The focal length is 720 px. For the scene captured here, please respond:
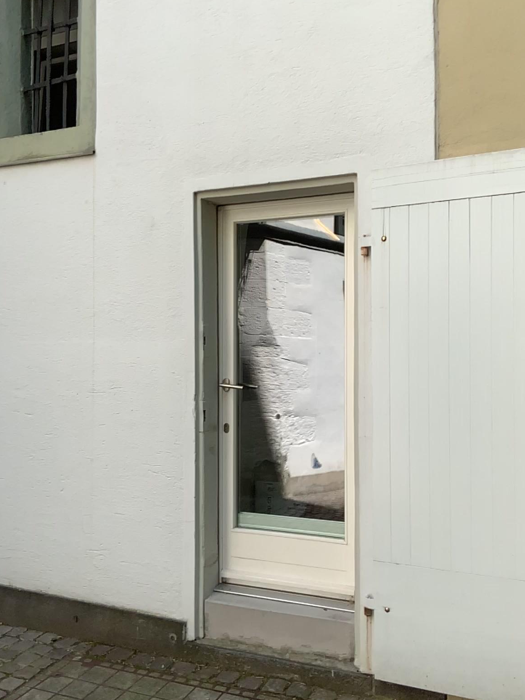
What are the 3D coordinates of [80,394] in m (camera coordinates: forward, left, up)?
(3.59, 0.90, -0.22)

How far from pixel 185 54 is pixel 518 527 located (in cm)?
252

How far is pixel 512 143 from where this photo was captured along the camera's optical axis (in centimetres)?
279

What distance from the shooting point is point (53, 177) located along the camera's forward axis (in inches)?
146

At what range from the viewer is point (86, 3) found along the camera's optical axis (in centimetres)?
367

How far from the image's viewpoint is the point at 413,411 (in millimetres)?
2823

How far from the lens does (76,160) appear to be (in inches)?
144

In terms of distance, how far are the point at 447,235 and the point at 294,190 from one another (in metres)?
0.73

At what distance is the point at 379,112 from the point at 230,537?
79.5 inches

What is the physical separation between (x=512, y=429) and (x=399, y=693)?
1.15 metres

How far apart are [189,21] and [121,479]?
219 centimetres

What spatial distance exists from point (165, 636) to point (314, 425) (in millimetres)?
1641

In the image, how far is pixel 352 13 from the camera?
304 centimetres

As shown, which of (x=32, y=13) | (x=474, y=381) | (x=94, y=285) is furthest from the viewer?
(x=32, y=13)

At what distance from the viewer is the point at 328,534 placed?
133 inches

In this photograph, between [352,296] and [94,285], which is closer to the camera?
[352,296]

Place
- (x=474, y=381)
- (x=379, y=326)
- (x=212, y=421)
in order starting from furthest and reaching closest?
(x=212, y=421) → (x=379, y=326) → (x=474, y=381)

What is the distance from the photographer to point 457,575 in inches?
108

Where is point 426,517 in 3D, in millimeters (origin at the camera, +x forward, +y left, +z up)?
(2795, -638, -648)

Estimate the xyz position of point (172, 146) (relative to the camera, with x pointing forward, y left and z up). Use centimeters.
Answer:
(341, 42, 95)

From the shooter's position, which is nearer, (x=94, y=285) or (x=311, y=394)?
(x=94, y=285)

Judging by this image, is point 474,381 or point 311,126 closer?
point 474,381

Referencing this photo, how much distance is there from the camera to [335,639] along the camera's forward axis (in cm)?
307
